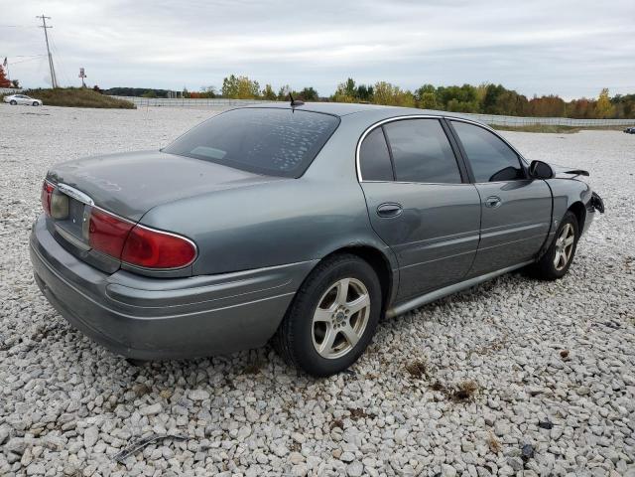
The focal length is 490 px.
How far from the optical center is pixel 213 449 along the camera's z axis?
2215mm

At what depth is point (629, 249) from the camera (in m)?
5.66

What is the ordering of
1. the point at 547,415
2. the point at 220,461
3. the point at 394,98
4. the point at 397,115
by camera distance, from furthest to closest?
the point at 394,98 > the point at 397,115 > the point at 547,415 > the point at 220,461

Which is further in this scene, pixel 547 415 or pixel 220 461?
pixel 547 415

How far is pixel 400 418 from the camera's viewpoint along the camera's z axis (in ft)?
8.18

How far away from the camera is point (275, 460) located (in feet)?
7.14

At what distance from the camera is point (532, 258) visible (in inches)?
166

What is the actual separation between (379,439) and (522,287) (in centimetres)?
254

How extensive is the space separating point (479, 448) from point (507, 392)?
554 millimetres

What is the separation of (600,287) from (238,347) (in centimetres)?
359

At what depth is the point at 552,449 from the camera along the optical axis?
2.33 m

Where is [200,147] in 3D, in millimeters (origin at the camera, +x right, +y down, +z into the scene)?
(-748, -582, 3127)

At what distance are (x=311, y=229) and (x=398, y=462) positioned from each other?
115 cm

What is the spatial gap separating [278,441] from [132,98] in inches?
2016

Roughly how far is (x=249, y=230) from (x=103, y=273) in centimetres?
68

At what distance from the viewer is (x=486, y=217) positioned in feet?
11.3

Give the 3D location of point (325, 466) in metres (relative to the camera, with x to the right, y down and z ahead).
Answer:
(0.04, 1.01, 2.16)

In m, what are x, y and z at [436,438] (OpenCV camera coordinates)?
(0.58, 0.97, 2.37)

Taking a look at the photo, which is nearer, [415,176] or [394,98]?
[415,176]

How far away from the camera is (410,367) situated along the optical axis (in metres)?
2.94

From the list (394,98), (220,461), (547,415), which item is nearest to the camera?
(220,461)

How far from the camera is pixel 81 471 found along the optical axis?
2029 millimetres

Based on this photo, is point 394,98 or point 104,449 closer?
point 104,449
